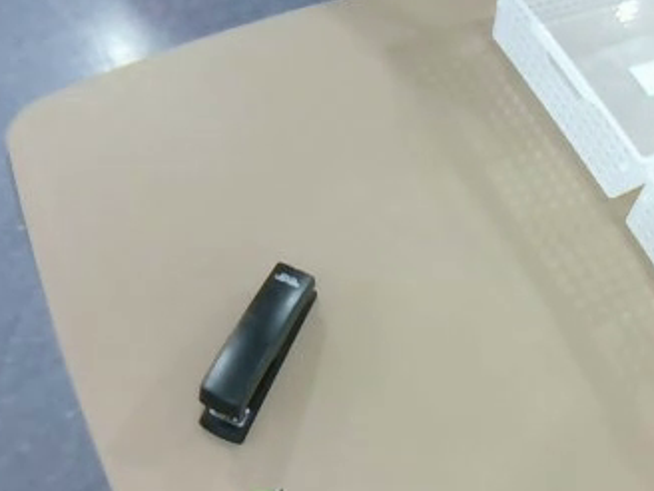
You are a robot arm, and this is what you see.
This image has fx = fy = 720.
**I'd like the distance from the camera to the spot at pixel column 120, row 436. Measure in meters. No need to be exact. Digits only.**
0.47

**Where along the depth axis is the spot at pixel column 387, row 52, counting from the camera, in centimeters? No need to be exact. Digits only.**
62

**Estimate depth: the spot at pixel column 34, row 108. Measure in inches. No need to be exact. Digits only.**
23

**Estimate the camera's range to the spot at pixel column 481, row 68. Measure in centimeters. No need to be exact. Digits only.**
62

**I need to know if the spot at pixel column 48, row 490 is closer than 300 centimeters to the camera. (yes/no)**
yes

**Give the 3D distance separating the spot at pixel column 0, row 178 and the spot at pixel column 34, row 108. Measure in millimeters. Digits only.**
1170

